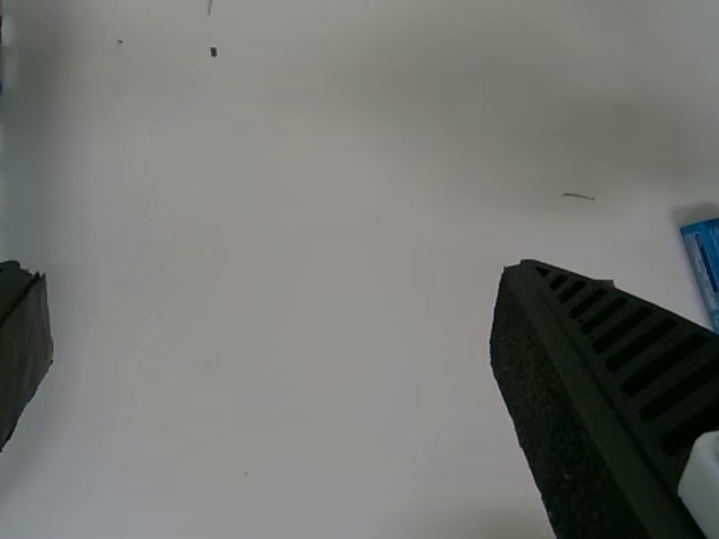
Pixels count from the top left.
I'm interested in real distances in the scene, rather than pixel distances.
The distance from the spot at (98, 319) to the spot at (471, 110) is 26.9 centimeters.
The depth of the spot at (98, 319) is 34.4 centimeters.
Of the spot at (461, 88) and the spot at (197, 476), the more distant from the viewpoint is the spot at (461, 88).
